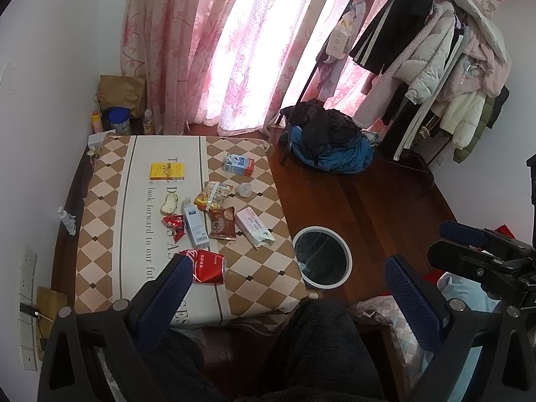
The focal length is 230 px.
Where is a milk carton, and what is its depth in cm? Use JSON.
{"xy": [238, 164], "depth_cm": 65.3}
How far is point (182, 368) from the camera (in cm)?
27.4
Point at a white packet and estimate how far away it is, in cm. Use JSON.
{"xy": [253, 230], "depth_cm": 54.1}
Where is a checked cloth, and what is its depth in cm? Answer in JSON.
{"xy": [248, 271], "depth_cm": 50.3}
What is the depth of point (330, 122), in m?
1.307
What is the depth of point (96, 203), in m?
0.444
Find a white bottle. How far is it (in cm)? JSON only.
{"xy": [195, 228], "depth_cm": 49.0}
